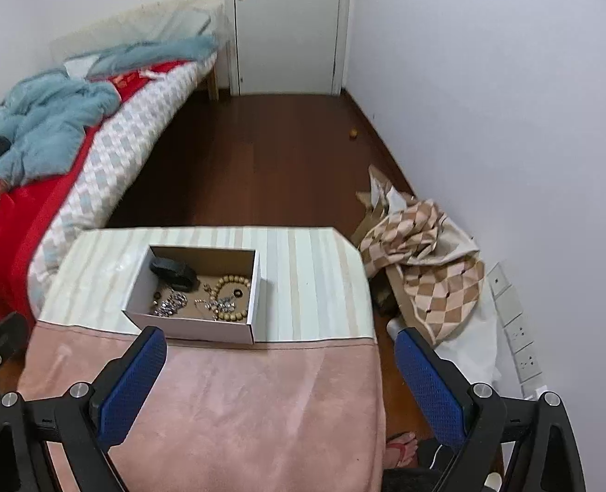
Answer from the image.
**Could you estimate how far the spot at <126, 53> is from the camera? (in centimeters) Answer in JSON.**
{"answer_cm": 137.6}

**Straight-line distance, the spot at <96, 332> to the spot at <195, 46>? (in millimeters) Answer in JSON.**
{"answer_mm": 1768}

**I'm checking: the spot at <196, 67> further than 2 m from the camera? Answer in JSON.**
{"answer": false}

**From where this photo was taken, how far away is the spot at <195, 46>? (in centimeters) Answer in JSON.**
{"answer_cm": 138.2}

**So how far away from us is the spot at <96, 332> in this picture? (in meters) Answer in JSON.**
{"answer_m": 0.356}

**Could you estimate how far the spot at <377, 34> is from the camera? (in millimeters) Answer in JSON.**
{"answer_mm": 1326}

